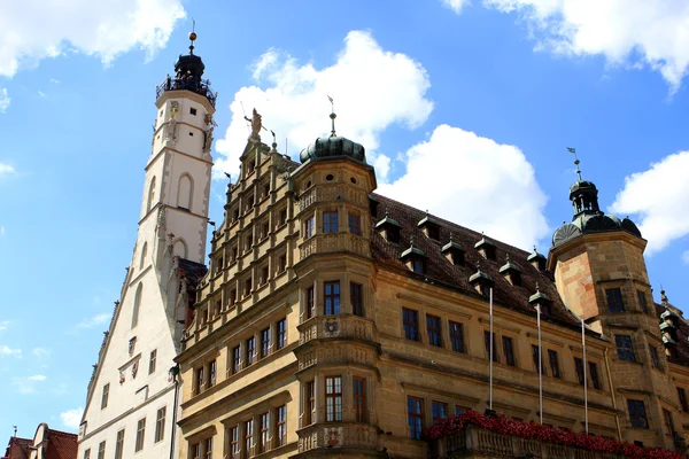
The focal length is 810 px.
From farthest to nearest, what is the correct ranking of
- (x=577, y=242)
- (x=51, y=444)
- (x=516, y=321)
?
(x=51, y=444) → (x=577, y=242) → (x=516, y=321)

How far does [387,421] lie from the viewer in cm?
2806

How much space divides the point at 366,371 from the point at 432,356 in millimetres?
4237

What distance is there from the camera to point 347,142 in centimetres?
3198

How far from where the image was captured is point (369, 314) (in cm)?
2888

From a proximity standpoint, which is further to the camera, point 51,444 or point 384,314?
point 51,444

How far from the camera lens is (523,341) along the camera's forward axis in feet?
114

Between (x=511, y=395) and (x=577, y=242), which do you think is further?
(x=577, y=242)

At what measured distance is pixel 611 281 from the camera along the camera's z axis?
130 feet

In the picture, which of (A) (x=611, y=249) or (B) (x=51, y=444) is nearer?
(A) (x=611, y=249)

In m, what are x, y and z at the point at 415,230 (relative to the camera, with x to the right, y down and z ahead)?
(3.37, 0.03, 38.41)

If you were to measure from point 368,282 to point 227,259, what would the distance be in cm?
948

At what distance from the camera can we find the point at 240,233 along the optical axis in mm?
35938

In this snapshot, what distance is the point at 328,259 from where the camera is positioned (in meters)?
29.2

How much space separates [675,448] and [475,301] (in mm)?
12456

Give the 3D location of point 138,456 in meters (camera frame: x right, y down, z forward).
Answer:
(-9.93, 10.93, 38.84)

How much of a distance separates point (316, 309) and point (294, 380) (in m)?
2.72

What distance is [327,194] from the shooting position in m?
30.9

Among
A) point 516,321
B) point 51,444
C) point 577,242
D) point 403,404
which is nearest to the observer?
point 403,404

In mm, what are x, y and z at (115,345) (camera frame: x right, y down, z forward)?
(-12986, 6607, 45688)

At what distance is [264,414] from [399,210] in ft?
44.9

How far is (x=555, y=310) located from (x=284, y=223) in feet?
47.4

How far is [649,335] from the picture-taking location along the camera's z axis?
38875 millimetres
